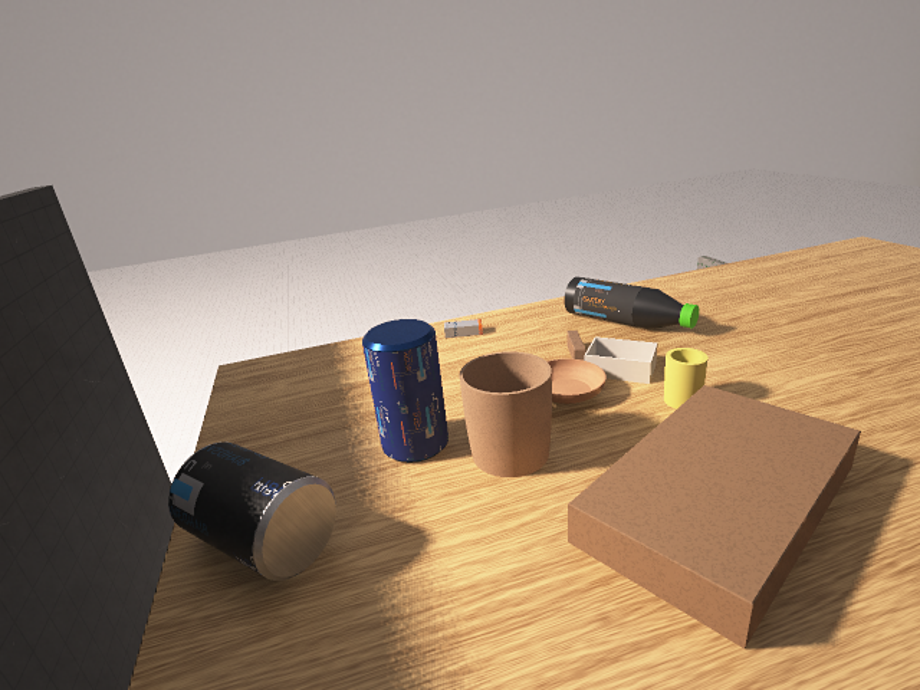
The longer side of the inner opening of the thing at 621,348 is 2.7 inches.
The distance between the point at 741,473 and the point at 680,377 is 5.8 inches.
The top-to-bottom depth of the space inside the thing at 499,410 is 3.1 inches.
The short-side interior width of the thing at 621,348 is 1.9 inches.
